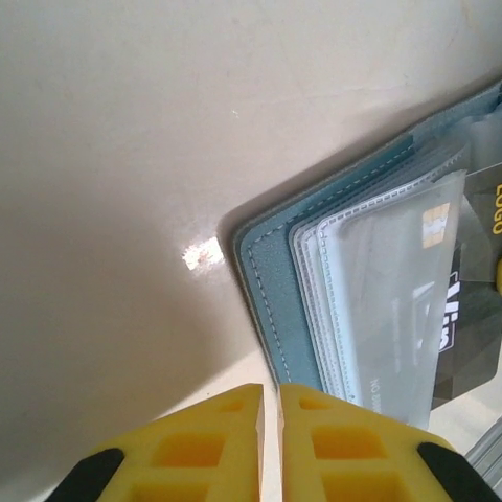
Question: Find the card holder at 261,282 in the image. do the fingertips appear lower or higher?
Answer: lower

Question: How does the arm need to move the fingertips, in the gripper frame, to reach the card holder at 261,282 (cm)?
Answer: left by 0.2 centimeters, then up by 2.5 centimeters, then forward by 1.2 centimeters

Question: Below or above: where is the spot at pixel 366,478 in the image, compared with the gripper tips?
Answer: below

